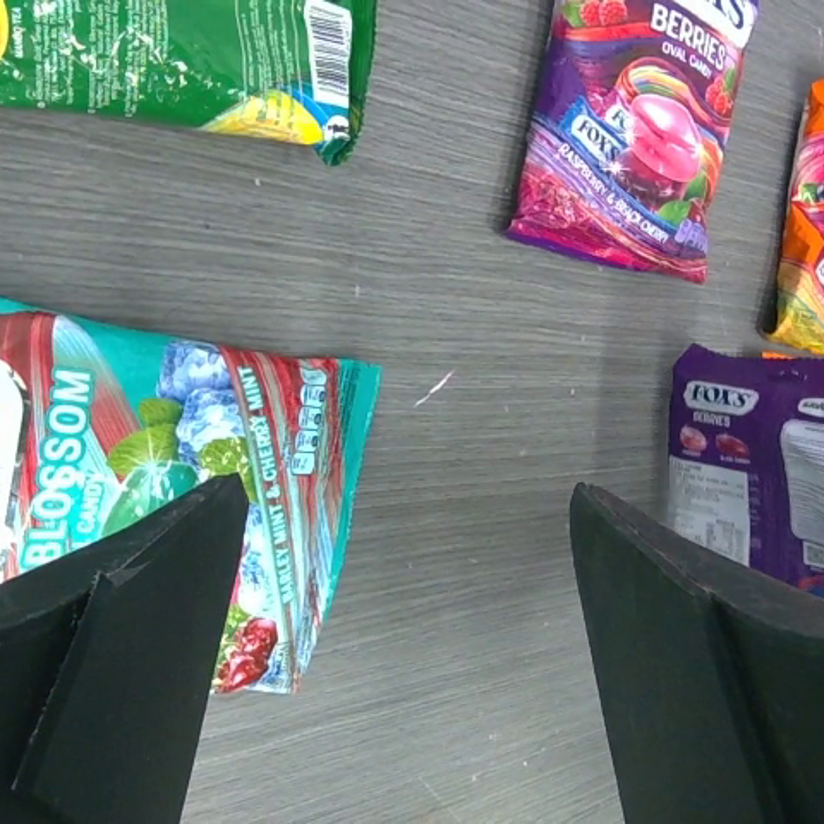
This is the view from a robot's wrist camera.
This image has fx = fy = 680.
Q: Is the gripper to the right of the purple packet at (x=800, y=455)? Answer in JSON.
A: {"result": false}
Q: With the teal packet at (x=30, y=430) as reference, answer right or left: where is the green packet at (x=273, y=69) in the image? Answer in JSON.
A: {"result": "right"}
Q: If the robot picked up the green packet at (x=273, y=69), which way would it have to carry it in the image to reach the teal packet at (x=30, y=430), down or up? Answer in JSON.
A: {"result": "down"}
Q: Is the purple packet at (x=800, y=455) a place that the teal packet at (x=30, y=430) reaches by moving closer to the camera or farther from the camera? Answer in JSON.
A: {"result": "farther"}
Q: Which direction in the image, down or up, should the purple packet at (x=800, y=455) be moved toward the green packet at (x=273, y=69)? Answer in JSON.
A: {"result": "up"}
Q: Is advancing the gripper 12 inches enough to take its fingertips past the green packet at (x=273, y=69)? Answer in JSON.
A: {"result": true}
